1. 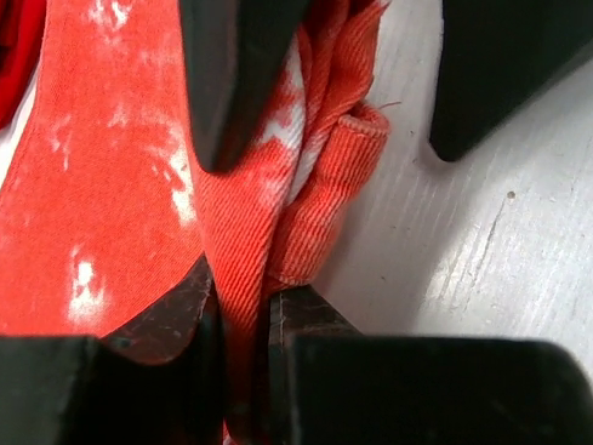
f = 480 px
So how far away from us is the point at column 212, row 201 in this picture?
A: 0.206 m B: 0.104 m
B: 0.104 m
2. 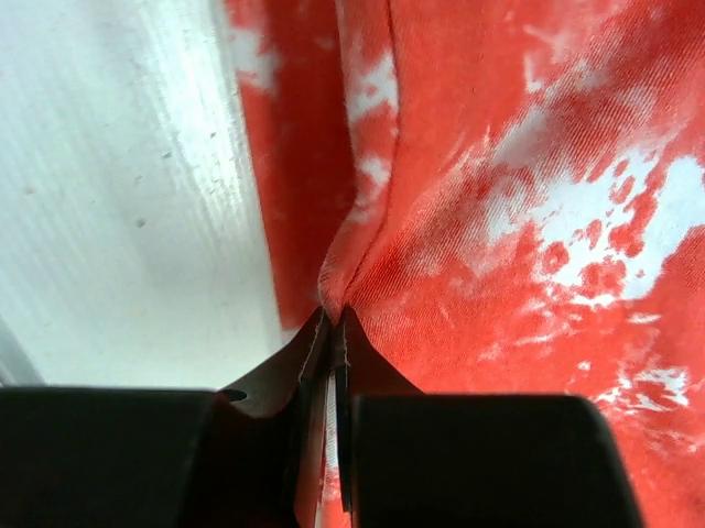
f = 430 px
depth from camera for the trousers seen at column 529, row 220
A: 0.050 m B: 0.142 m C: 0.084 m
B: 0.142 m
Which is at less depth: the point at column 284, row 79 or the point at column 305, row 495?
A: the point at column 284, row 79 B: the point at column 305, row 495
B: the point at column 305, row 495
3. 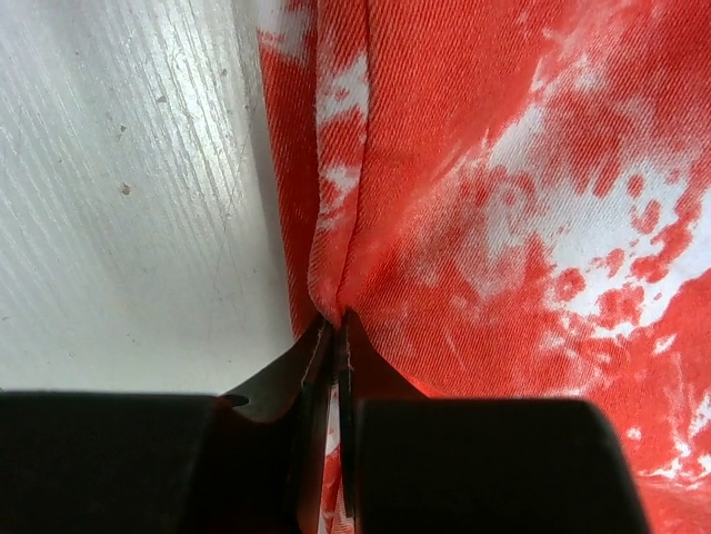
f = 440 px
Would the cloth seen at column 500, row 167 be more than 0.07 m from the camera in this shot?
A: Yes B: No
A: Yes
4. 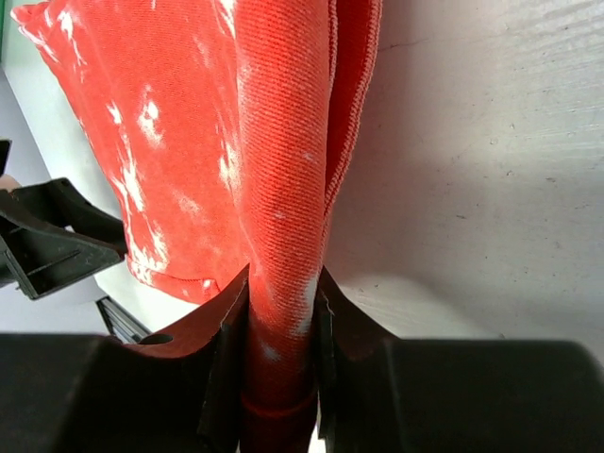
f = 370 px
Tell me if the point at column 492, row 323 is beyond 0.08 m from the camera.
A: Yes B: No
A: Yes
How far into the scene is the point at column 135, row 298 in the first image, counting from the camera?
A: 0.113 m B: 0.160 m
B: 0.160 m
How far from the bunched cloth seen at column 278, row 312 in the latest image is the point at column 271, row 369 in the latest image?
0.017 m
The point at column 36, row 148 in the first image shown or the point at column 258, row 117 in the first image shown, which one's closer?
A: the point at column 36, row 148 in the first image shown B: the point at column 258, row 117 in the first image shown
B: the point at column 258, row 117 in the first image shown
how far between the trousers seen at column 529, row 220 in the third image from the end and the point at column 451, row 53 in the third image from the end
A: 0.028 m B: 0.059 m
B: 0.059 m
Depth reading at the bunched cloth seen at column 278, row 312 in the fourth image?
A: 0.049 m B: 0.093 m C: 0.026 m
B: 0.093 m
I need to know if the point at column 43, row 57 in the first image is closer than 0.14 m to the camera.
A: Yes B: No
B: No
